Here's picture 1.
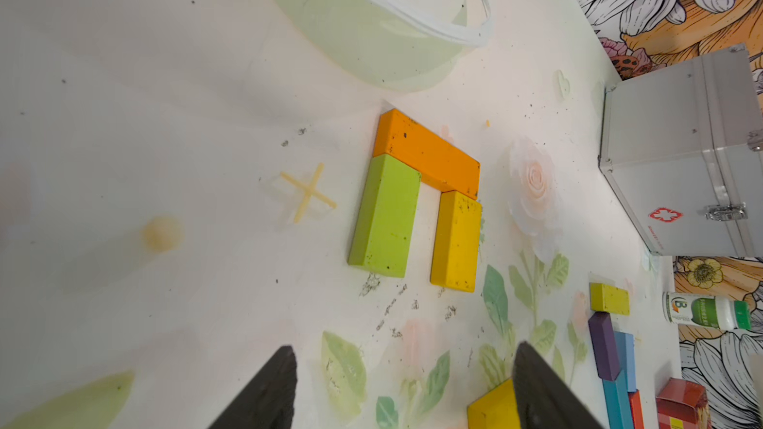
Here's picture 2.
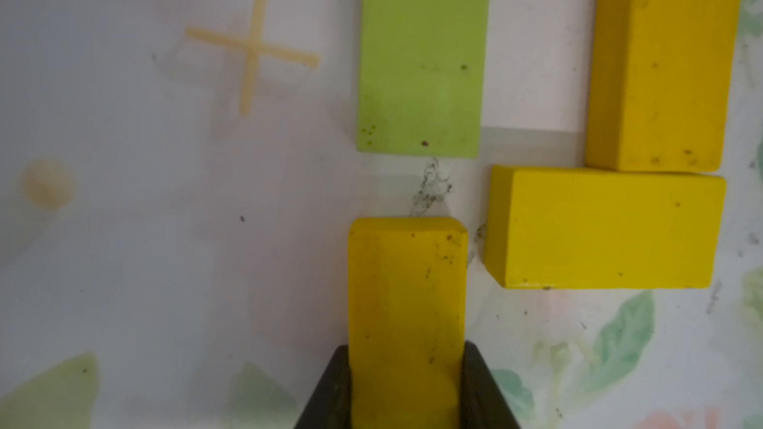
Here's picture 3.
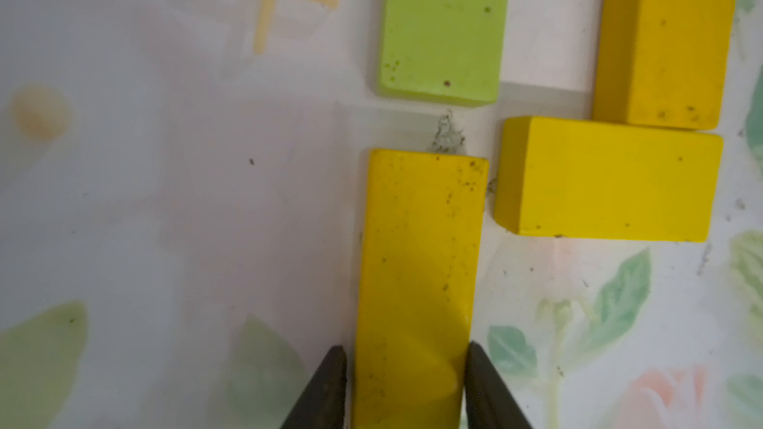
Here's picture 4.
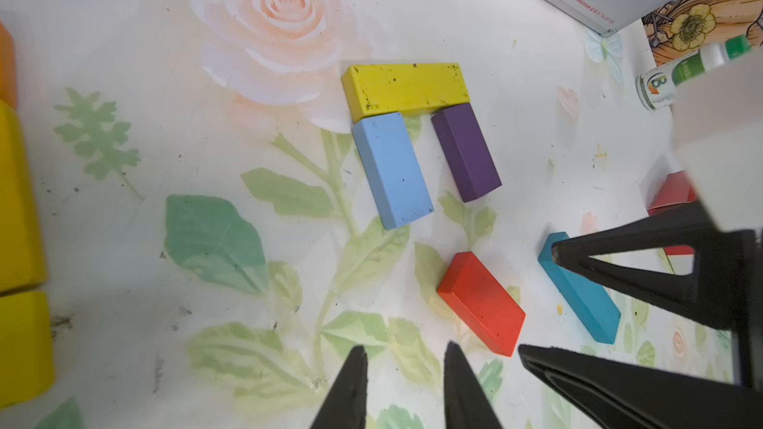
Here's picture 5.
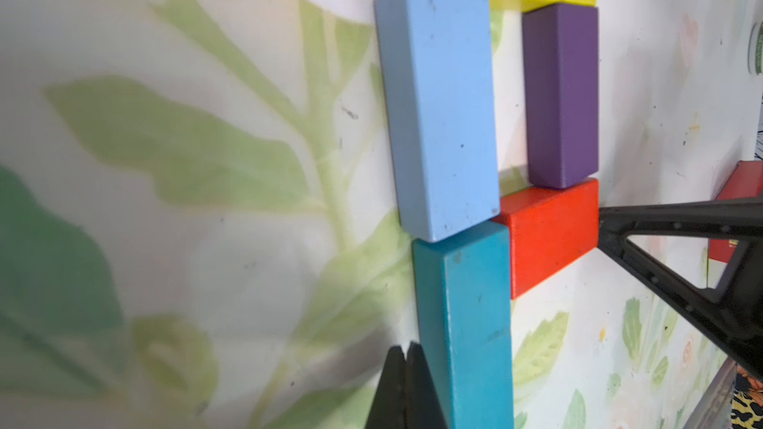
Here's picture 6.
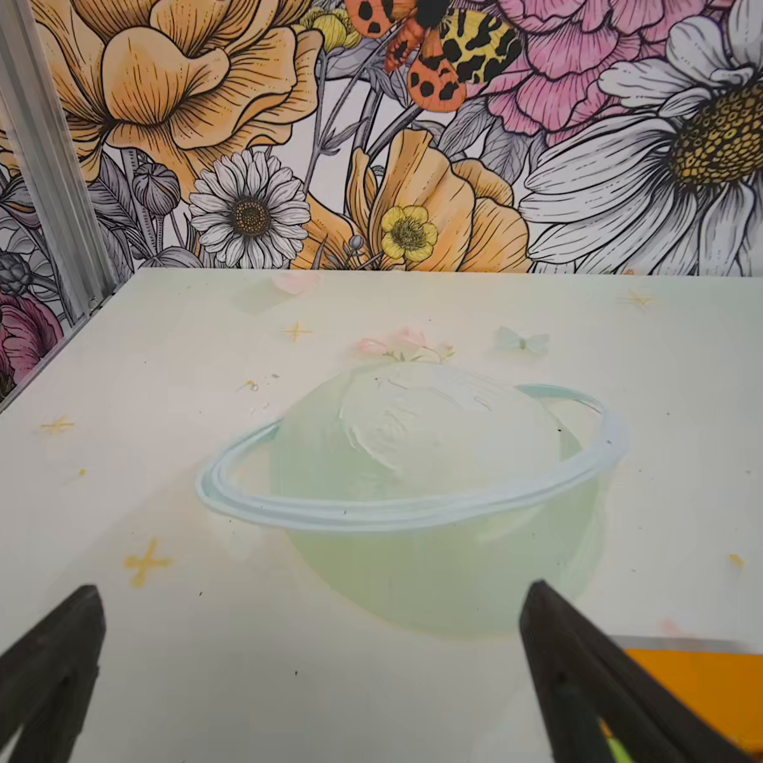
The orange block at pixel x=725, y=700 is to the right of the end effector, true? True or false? true
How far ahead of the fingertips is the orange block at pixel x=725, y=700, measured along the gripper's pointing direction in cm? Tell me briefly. About 2.6 centimetres.
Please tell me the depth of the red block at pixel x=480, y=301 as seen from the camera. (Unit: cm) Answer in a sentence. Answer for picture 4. It's about 20.1 centimetres away.
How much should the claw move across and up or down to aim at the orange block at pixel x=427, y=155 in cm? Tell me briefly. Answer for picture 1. Roughly 1.2 centimetres right and 0.7 centimetres up.
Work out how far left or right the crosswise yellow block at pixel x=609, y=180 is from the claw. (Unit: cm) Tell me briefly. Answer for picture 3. 5.5 centimetres right, more or less.
